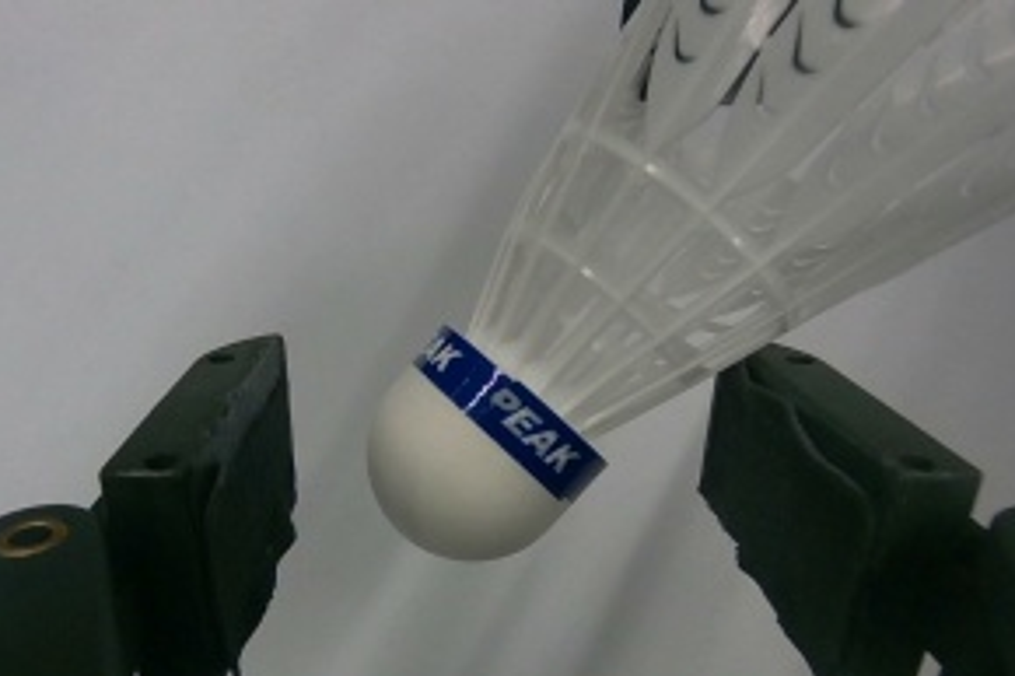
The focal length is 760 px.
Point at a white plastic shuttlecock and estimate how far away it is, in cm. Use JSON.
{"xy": [799, 138], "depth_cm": 7.8}
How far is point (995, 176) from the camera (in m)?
0.078
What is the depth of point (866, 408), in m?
0.087
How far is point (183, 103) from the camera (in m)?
0.220
